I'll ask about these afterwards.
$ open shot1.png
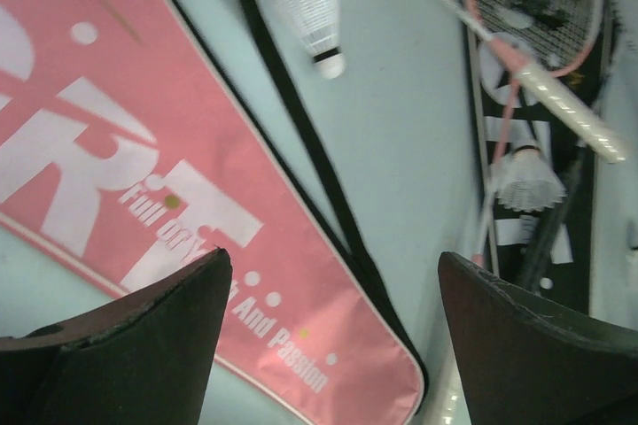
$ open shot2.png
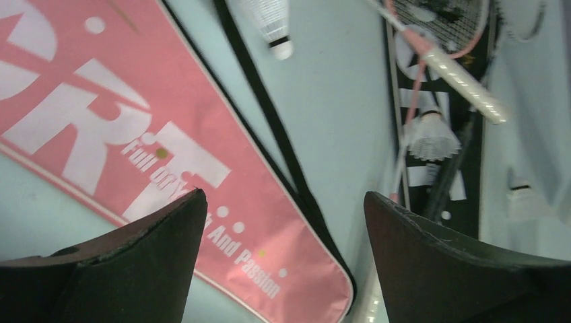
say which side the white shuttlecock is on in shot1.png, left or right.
right
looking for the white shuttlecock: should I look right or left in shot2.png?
right
